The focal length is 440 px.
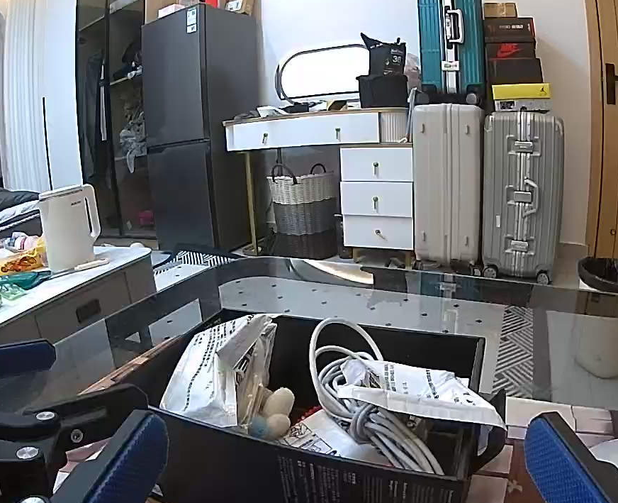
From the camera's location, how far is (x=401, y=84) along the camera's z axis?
1.891 m

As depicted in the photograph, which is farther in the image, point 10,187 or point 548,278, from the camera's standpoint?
point 10,187

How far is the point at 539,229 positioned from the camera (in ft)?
5.431

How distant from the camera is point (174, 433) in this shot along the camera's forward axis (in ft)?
0.587

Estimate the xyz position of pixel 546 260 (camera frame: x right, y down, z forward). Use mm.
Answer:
(1024, 22, 1687)

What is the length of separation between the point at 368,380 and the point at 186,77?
2416 millimetres

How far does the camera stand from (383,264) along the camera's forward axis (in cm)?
208.3

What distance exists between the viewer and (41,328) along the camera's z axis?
853 millimetres

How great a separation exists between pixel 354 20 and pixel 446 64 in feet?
2.669

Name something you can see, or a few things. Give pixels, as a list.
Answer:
- cable (376, 415)

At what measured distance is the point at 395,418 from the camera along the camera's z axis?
174 millimetres

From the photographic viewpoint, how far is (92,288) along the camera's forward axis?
3.286ft

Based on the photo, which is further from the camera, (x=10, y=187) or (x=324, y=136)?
(x=10, y=187)

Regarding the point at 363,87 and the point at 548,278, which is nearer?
the point at 548,278

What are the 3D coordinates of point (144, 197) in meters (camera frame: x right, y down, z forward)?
(-1.100, -0.375, 2.756)

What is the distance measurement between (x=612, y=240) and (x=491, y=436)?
236.7cm

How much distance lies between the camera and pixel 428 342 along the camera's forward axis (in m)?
0.241

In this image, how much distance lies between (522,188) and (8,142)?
3.807 metres
